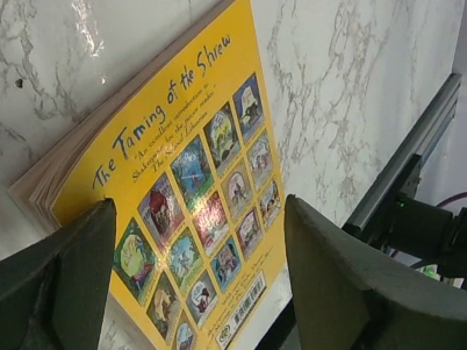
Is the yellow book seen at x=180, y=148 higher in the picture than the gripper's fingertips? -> yes
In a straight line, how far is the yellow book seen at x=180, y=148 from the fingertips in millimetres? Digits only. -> 45
